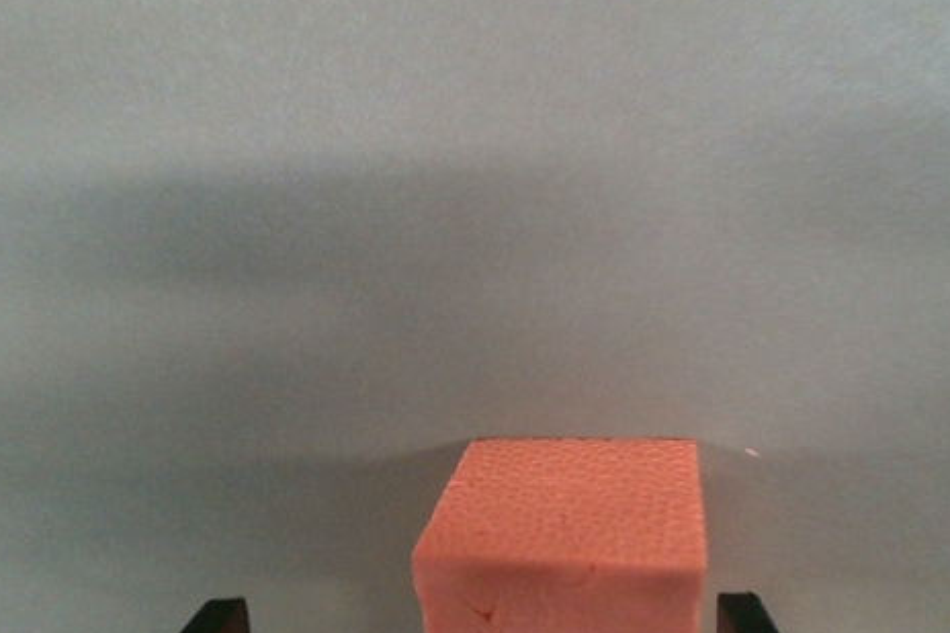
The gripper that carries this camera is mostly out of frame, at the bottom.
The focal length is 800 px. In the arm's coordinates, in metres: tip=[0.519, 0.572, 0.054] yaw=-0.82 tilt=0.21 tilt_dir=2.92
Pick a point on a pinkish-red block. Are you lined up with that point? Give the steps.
Pinkish-red block: pixel (562, 545)
Where the gripper would land: (485, 607)
Error right in the image ~ 0.016 m
Error up in the image ~ 0.017 m
Image right, in the arm's axes = (cos(yaw), sin(yaw)) = (cos(-0.82), sin(-0.82)) = (0.682, -0.731)
Image up, in the arm's axes = (-sin(yaw), cos(yaw)) = (0.731, 0.682)
Move = error right * image right + error up * image up = 0.016 * (0.682, -0.731) + 0.017 * (0.731, 0.682) = (0.023, 0.000) m
New position = tip + move = (0.519, 0.572) + (0.023, 0.000) = (0.542, 0.572) m
Distance to move = sqrt(0.023**2 + 0.000**2) = 0.023 m
Lined up (within 0.02 m)? 0.023 >= 0.02, so no
